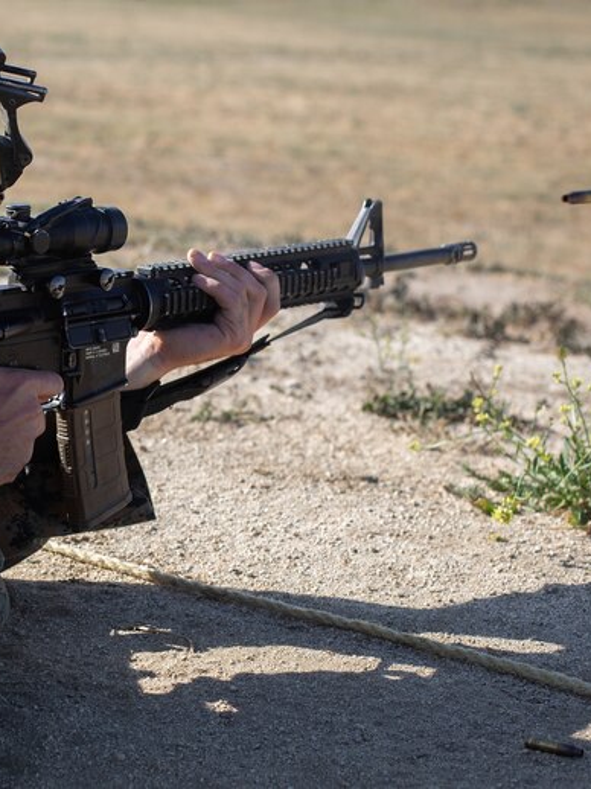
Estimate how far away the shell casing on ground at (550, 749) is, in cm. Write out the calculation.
Edges: (523, 743), (584, 753)
Physical span ~ 14.5 cm
Span in pixels = sqrt((584 - 523)**2 + (753 - 743)**2) = 62 px
Focal length ~ 1410 px
Distance = focal length * physical span / span in pixels = 1410 * 14.5 / 62 = 329.8 cm
